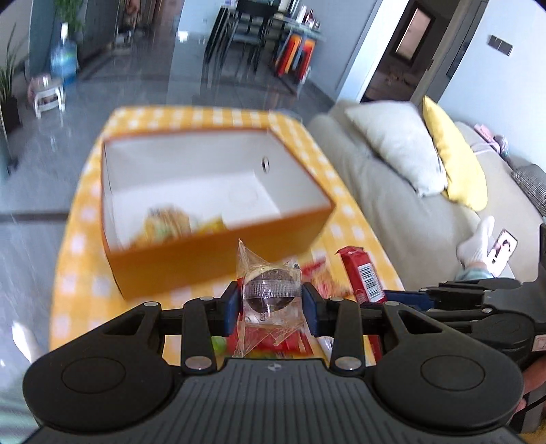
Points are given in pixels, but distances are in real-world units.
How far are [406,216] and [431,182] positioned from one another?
197 millimetres

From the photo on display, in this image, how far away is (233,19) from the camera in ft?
7.233

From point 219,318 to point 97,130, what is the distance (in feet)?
4.874

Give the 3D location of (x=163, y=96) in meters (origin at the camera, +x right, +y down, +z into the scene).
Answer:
(-0.797, -0.950, 1.543)

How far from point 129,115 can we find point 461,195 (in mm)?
1130

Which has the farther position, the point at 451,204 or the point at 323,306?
the point at 451,204

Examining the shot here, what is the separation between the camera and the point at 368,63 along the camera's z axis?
6.244 ft

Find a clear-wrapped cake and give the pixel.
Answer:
[270, 290]

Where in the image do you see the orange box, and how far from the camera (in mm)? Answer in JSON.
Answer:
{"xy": [218, 260], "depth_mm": 293}

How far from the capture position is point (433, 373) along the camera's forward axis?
4.8cm

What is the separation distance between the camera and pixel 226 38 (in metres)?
2.319

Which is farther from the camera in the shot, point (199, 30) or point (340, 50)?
point (199, 30)

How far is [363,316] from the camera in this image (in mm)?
93

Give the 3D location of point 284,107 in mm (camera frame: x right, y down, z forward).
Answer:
(88, -1014, 1981)

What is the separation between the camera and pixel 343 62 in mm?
2048

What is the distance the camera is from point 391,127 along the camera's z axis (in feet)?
2.450

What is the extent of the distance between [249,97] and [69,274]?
6.676ft

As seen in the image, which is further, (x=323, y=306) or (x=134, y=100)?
(x=134, y=100)

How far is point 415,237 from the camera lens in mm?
599
